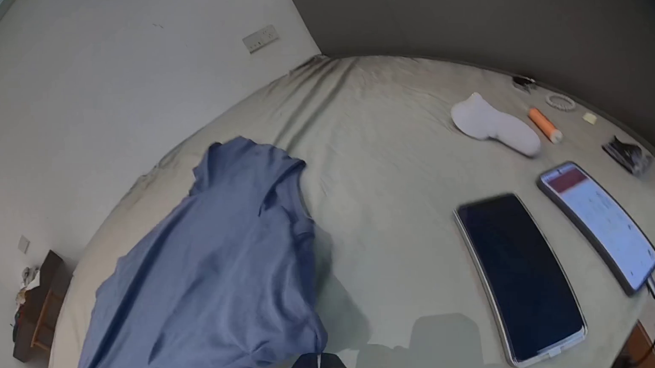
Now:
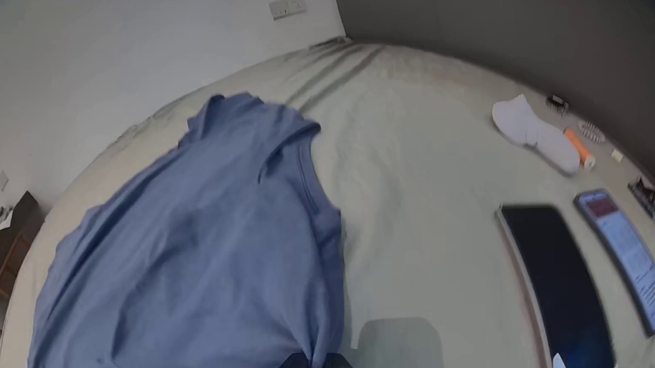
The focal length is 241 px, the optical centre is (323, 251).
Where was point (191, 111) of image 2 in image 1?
[194, 159]
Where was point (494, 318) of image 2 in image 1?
[452, 306]
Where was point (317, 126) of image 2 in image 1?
[303, 163]
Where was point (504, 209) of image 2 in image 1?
[461, 209]
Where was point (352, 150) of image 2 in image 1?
[331, 182]
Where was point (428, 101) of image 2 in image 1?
[396, 115]
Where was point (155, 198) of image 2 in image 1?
[179, 247]
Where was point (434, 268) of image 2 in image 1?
[400, 273]
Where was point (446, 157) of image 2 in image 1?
[410, 171]
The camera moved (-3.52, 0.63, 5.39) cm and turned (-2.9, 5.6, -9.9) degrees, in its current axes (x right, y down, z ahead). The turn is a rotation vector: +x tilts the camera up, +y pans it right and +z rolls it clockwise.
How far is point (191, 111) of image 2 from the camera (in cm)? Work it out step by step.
In image 1: (194, 159)
Lens distortion: too large to triangulate
Depth by eye ≈ 63.7 cm
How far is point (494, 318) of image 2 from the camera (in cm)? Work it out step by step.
In image 1: (452, 306)
Lens distortion: too large to triangulate
Depth by eye ≈ 12.9 cm
